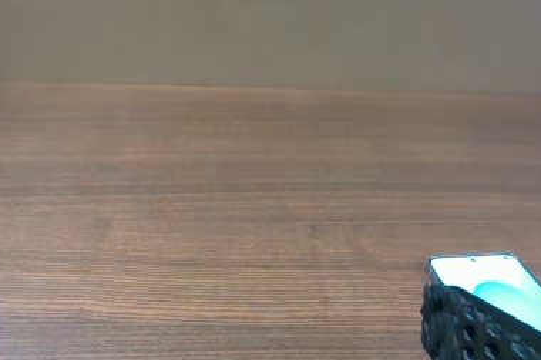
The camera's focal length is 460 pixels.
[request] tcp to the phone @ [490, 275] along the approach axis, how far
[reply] About 18.3 centimeters, forward only.
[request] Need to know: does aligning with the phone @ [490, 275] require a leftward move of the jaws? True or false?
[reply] False
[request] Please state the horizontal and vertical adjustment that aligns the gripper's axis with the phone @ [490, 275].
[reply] Move the gripper 19.6 centimeters right and 15.8 centimeters down.
